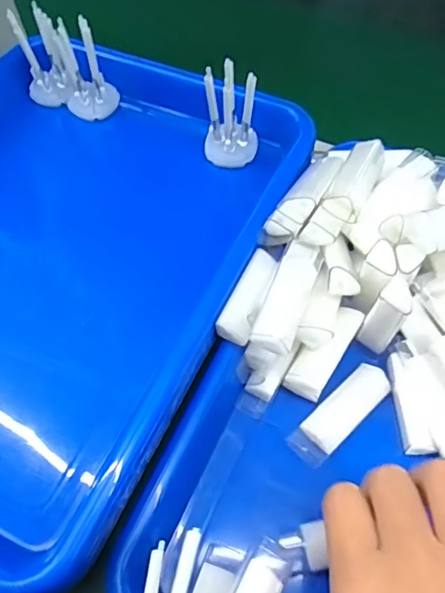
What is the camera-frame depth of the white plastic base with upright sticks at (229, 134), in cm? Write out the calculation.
Edge pixels: (228, 58), (228, 168)
True size across the line of sight ≈ 7.2 cm
Apparent size = 168 - 58 = 110 px
Focal length ≈ 540 px
Depth = focal length * true size / apparent size = 540 * 7.2 / 110 = 35.3 cm
